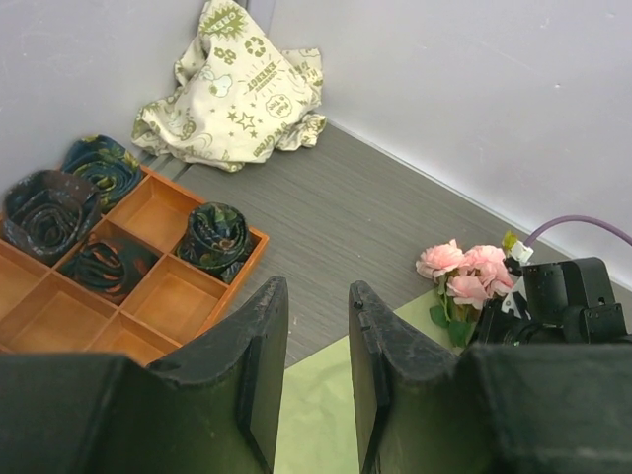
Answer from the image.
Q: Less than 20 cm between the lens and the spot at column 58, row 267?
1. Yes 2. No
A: 2
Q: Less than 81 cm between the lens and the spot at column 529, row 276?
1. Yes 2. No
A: 1
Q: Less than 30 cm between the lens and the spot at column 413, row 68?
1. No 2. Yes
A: 1
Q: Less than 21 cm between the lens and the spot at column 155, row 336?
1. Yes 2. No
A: 2
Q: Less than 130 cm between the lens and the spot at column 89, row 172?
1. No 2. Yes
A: 2
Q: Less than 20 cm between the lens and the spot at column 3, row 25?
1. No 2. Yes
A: 1
